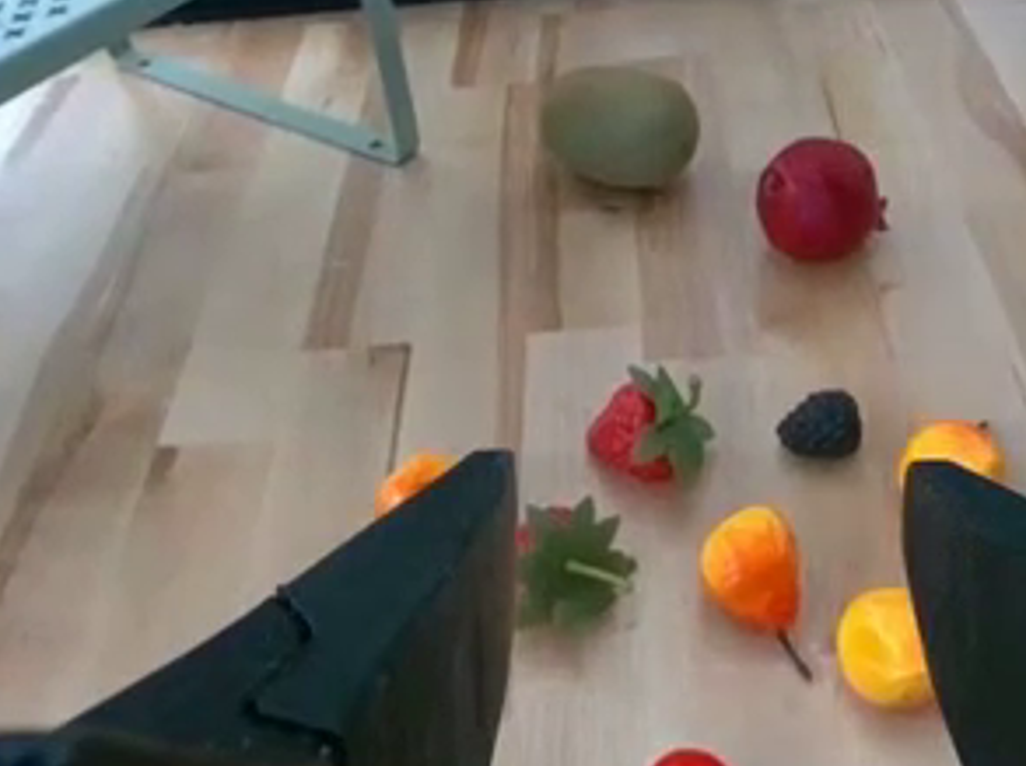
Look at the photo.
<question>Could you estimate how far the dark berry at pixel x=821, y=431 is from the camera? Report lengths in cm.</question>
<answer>36 cm.</answer>
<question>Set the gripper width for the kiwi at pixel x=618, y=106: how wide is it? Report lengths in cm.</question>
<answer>7 cm.</answer>
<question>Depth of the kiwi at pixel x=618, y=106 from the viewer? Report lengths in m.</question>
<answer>0.47 m.</answer>
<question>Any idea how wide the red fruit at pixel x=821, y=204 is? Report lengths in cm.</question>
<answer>5 cm.</answer>
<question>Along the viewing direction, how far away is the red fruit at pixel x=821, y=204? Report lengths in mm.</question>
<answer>424 mm.</answer>
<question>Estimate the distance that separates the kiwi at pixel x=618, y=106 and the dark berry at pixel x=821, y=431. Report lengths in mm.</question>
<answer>173 mm.</answer>
